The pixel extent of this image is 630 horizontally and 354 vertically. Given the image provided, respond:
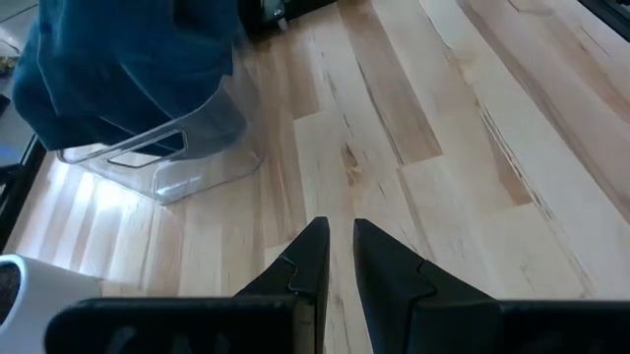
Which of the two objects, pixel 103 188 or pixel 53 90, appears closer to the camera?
pixel 53 90

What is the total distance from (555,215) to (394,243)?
209 millimetres

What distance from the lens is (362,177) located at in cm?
29.9

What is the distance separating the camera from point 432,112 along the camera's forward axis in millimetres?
310

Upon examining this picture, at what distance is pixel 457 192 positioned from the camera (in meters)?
0.262

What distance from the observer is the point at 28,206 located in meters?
0.450

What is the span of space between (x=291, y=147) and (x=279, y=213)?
3.08 inches

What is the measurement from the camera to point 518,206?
24.0 centimetres

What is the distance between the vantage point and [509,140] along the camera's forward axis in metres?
0.270

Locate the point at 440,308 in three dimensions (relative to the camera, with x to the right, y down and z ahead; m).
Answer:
(0.020, 0.021, 0.051)

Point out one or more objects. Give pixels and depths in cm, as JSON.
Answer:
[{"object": "blue bin", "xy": [157, 147], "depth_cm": 28.1}]

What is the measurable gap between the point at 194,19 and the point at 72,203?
312 millimetres

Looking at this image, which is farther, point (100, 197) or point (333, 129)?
point (100, 197)

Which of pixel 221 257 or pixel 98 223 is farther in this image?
pixel 98 223

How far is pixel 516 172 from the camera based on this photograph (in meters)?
0.254

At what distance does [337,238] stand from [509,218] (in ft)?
0.441

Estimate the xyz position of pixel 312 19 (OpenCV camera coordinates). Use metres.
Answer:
(-0.007, -0.235, 0.464)

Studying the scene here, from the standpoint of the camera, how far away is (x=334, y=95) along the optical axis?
366mm
